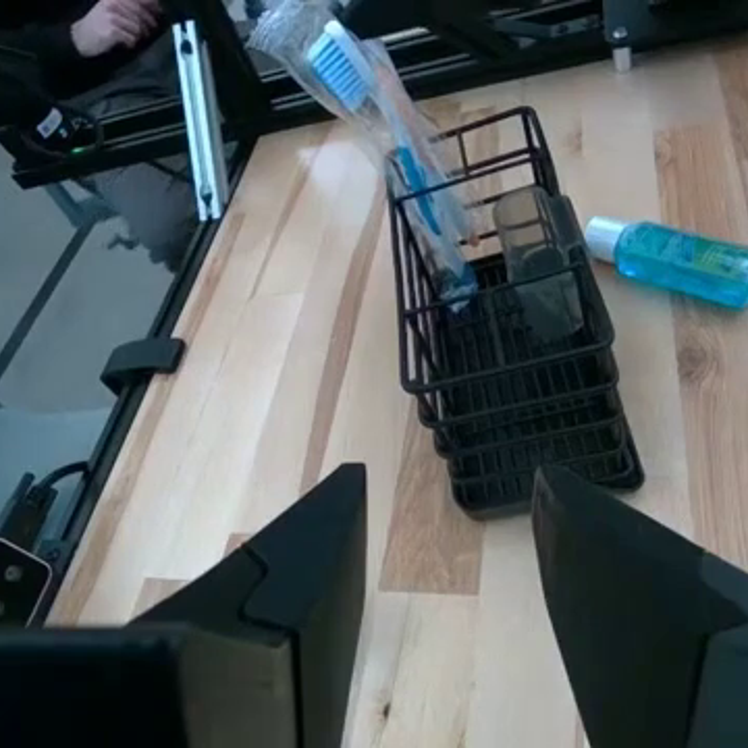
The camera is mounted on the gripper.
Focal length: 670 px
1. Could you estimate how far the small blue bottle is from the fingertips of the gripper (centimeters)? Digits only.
27.1
